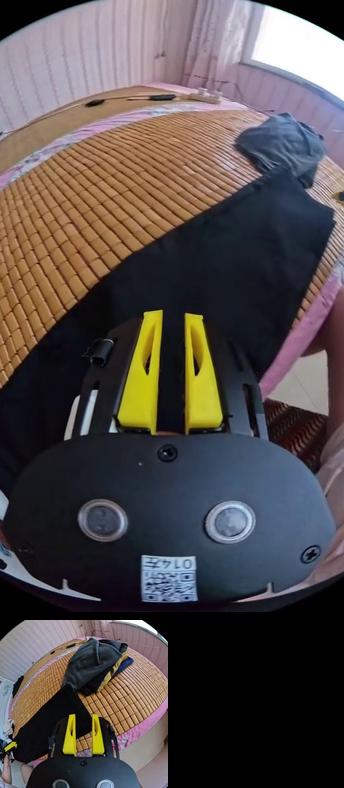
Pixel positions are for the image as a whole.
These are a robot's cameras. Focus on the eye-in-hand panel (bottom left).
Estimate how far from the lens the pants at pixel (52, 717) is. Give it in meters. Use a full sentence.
Looking through the camera, the pants at pixel (52, 717) is about 0.281 m away.
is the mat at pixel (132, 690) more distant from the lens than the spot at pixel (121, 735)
Yes.
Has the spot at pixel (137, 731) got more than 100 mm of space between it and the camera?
Yes.
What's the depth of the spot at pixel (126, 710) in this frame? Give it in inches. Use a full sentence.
In this image, the depth of the spot at pixel (126, 710) is roughly 8.3 in.
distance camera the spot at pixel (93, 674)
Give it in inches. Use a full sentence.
The range from the camera to the spot at pixel (93, 674) is 9.4 in.
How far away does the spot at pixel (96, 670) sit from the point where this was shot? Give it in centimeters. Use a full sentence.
The estimated depth of the spot at pixel (96, 670) from the camera is 23.2 cm.
